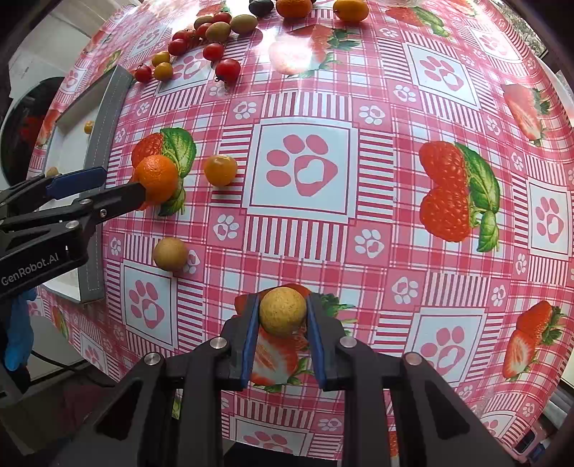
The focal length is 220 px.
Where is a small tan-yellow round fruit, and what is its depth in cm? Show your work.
Pixel: (282, 308)
Edges: (269, 333), (293, 289)
Span in the image = √((293 − 269)² + (333 − 289)²) = 50 px
Actual span ≈ 2.6 cm
Distance from the camera = focal length × actual span / span in the image = 220 × 2.6 / 50 = 11.4 cm
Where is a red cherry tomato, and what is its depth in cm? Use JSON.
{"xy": [228, 68], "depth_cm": 13.8}
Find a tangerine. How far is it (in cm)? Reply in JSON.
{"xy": [156, 172], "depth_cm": 13.6}
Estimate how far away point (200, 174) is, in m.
0.159
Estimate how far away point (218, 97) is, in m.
0.156
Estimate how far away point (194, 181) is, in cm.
16.0
